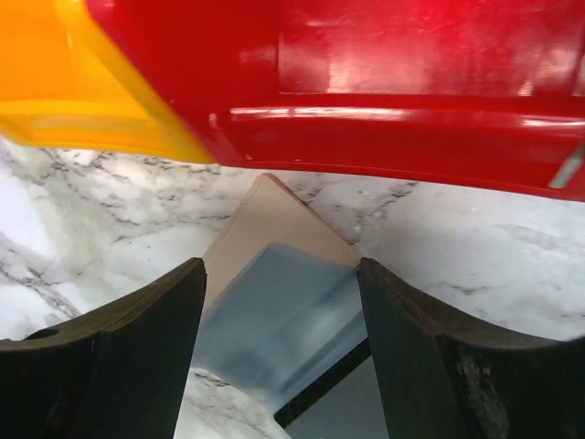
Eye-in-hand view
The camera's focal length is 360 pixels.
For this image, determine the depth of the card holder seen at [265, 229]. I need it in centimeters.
16.7
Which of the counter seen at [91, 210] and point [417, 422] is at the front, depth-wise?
point [417, 422]
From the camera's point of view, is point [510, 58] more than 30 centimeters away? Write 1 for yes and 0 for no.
0
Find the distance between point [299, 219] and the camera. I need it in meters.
0.159
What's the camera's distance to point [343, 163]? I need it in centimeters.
10.8
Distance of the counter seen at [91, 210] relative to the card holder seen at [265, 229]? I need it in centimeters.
11.8
